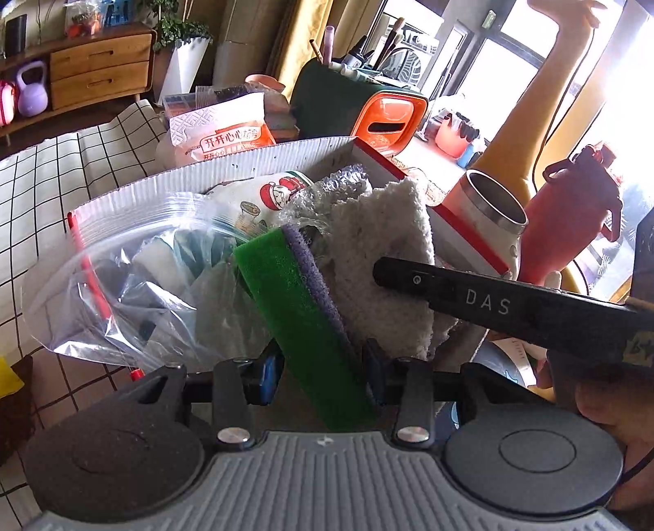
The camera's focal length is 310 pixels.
Q: Work out how far point column 188, row 80 is from the camera's viewpoint. Report lengths in millimeters. Just the number.
A: 1261
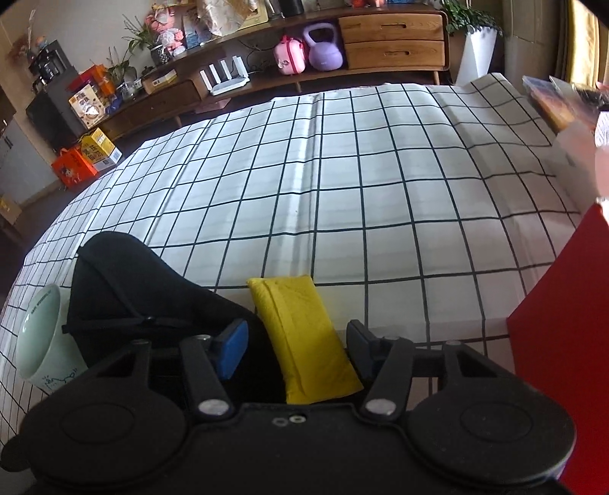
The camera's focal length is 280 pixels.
Q: Work out how far point column 83, row 310 is from the camera's viewpoint. Report lengths in millimeters. Just the number.
A: 126
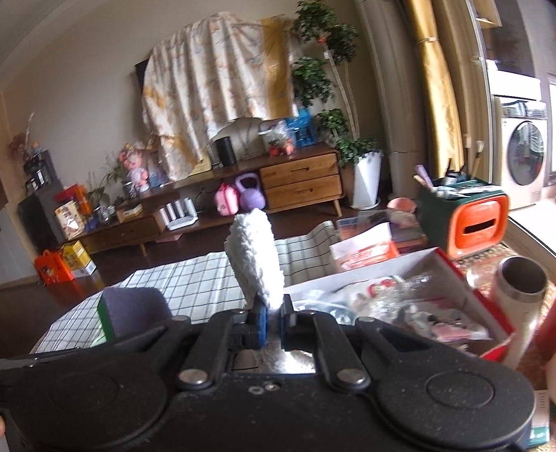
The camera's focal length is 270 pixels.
Q: Work out how far point column 131, row 251 is from the camera's viewpoint. Report lengths in millimeters. Just the number.
A: 2139
